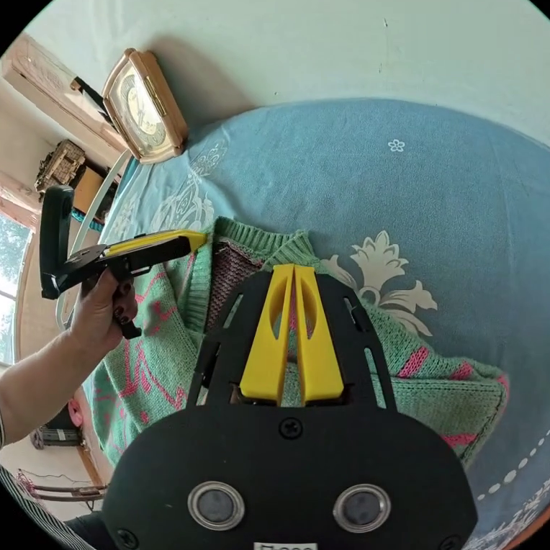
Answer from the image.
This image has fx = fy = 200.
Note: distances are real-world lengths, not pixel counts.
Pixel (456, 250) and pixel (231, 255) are 239mm apart.
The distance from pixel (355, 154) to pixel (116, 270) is 298mm.
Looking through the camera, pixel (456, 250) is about 135mm away.
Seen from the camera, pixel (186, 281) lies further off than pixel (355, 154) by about 54mm.
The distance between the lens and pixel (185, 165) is 409mm.
